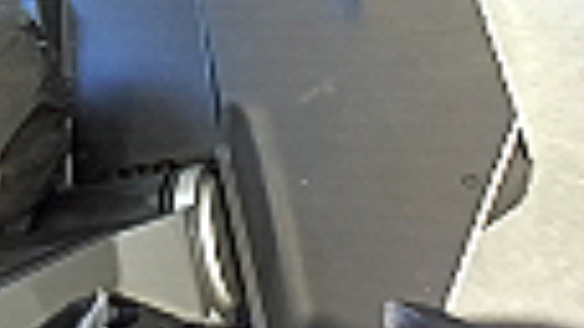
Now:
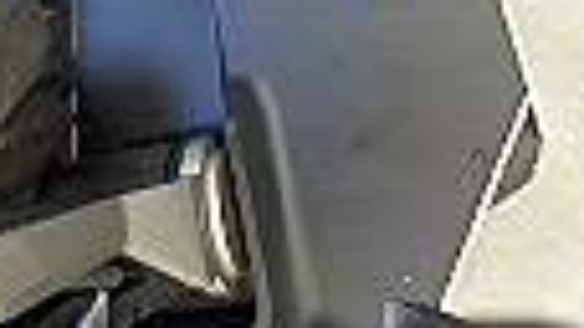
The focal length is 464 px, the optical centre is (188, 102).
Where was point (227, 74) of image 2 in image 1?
[221, 100]
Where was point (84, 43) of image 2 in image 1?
[78, 67]
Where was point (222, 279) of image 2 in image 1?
[217, 309]
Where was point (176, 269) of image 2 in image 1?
[171, 304]
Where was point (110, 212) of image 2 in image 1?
[104, 253]
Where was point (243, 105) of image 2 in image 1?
[236, 133]
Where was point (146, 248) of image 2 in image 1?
[140, 286]
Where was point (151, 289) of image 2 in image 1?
[145, 325]
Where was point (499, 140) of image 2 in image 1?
[489, 167]
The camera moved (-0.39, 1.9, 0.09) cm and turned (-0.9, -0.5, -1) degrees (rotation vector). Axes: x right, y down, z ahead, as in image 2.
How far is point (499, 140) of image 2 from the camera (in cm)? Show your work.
Same point in image 1: (489, 167)
Lens distortion: small
Corrected for the turn = (489, 167) rotated by (0.9, 0.5, 1) degrees = (493, 165)
Parallax in y = 165 - 140 = 25 px
Pixels from centre = 165 - 102 = 63 px
Depth = (focal length * move down - pixels from centre * move ahead) / parallax = (464 * 1.9 - 63 * 0.09) / 25 = (881.6 - 5.67) / 25 = 875.93 / 25 = 35.0 cm
